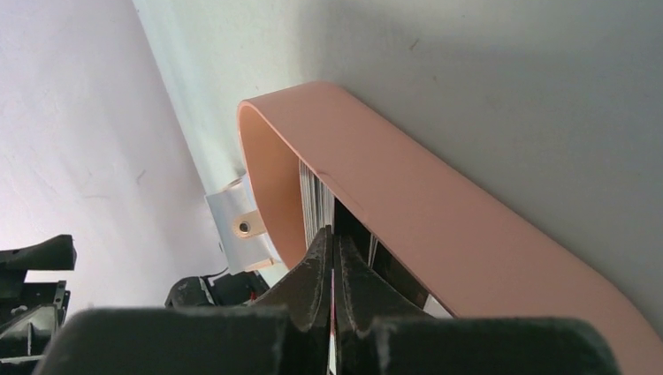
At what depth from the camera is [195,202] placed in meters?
0.944

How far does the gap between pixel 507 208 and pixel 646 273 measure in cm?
3.5

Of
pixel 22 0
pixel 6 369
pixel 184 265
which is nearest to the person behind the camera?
pixel 6 369

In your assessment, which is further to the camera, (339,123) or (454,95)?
(339,123)

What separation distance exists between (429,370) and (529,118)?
0.088 metres

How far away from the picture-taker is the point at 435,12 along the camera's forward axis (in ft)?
0.369

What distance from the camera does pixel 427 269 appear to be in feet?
0.309

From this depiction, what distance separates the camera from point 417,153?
0.427 ft

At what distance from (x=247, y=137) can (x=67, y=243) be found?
1.432 feet

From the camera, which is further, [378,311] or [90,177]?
[90,177]

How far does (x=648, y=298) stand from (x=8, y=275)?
634 millimetres

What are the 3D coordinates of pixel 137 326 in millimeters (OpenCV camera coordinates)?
(-17, 12, 32)

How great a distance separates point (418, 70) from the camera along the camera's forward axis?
128mm

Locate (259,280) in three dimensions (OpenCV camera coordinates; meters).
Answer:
(-0.123, 0.159, 0.654)

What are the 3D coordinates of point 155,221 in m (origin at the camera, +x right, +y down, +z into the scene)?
(-0.418, 0.080, 0.907)

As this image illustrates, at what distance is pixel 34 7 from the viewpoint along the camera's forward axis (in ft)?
2.246

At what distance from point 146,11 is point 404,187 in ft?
2.131

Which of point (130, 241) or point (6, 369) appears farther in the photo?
point (130, 241)

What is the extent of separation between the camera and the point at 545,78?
0.091 meters

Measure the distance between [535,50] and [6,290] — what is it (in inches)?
24.31

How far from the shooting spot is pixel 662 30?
0.069 meters

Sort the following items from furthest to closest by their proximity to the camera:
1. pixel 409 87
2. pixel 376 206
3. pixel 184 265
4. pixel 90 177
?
1. pixel 184 265
2. pixel 90 177
3. pixel 409 87
4. pixel 376 206

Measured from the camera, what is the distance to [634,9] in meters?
0.071
